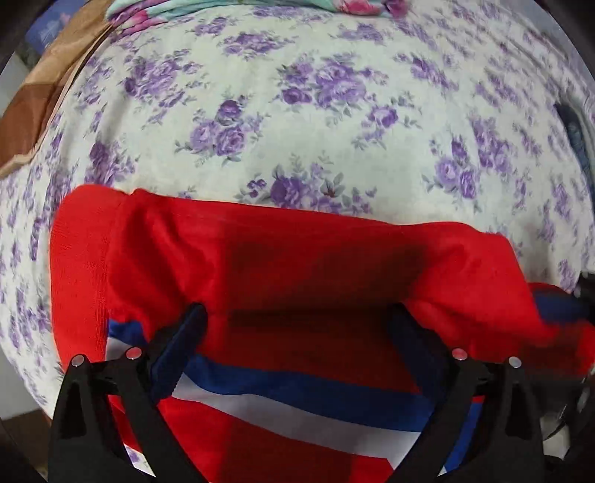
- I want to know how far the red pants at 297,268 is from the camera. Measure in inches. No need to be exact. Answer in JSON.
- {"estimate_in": 4}
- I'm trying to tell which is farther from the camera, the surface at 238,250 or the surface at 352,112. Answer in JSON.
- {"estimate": "surface at 352,112"}
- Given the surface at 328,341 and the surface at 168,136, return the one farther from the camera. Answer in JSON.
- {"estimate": "surface at 168,136"}
